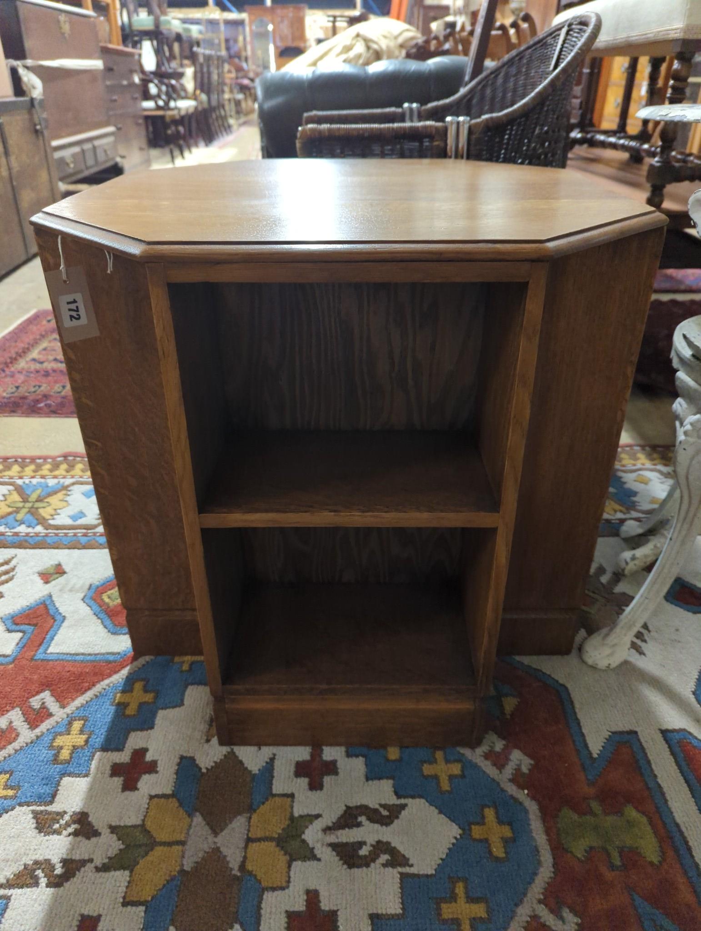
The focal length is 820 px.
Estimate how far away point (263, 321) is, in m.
0.91
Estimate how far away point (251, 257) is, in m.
0.64
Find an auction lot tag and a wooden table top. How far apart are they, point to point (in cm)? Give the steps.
Auction lot tag: at (72, 304), depth ~ 79.5 cm
Wooden table top: at (349, 209), depth ~ 75.5 cm
Offset in the image plane ~ 28.0 cm
Depth offset = 79.5 - 75.5 = 4.0 cm
Distance = sqrt(offset in the image plane**2 + depth offset**2) = sqrt(28.0**2 + 4.0**2) = 28.3 cm
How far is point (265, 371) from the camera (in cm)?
93.1
